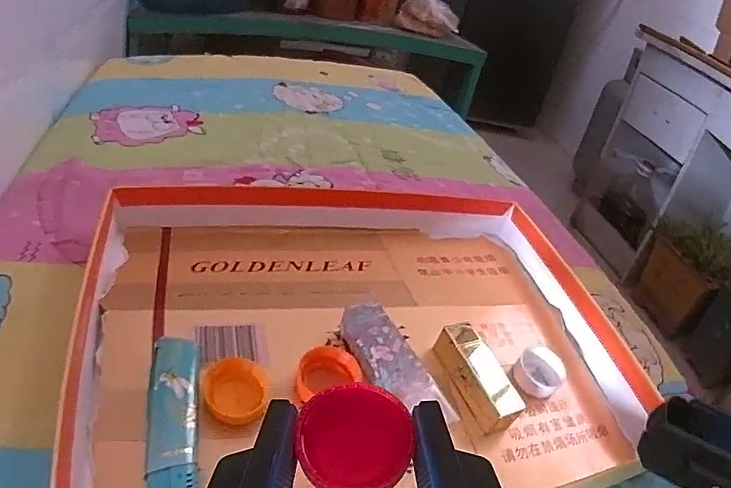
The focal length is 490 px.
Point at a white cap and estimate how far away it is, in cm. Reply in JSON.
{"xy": [538, 373], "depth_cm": 26.7}
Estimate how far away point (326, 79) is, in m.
0.627
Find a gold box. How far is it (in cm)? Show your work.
Pixel: (465, 355)
Edge pixels: (456, 389), (498, 362)
Size in pixels = sqrt((498 - 456)**2 + (389 - 362)**2) = 50 px
Physical size ~ 2.6 cm
Depth = focal length * physical size / size in pixels = 490 * 2.6 / 50 = 25.5 cm
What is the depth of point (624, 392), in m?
0.258
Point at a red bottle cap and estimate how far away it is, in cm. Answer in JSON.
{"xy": [356, 432], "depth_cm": 12.0}
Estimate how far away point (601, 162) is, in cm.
145.5
